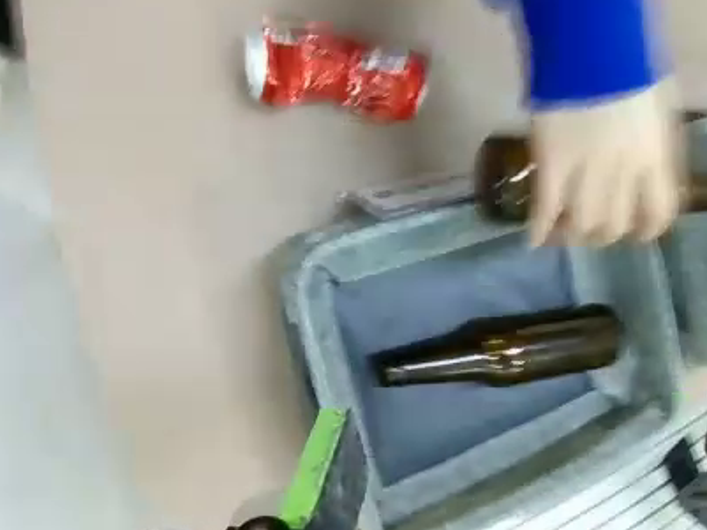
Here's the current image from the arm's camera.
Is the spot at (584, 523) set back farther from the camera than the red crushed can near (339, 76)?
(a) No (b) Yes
b
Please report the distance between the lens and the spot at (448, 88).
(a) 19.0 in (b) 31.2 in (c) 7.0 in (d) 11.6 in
a
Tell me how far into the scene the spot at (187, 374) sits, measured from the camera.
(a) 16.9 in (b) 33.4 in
a
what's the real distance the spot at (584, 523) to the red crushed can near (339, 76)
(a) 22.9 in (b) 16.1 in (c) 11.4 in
a
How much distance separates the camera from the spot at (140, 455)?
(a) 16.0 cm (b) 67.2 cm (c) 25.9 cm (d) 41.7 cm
d
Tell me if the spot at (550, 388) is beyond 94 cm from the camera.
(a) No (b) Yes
a
